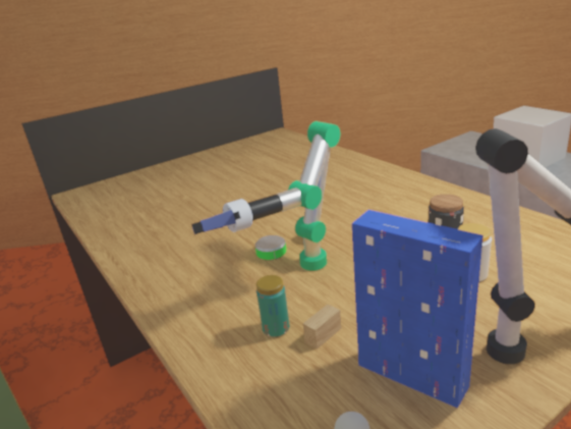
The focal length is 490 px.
* **closer: the box near x=416, y=302 or the block near x=322, y=326:** The box.
* **nearer the camera, the spot at x=241, y=296 or the jar near x=273, y=306:** The jar near x=273, y=306.
* **more distant: the spot at x=72, y=257 or the spot at x=562, y=200:** The spot at x=72, y=257.
* **closest between the spot at x=164, y=404 and the spot at x=517, y=313:** The spot at x=517, y=313.
* **distance between the box near x=416, y=302 and the block near x=322, y=326:** 25.9 cm.
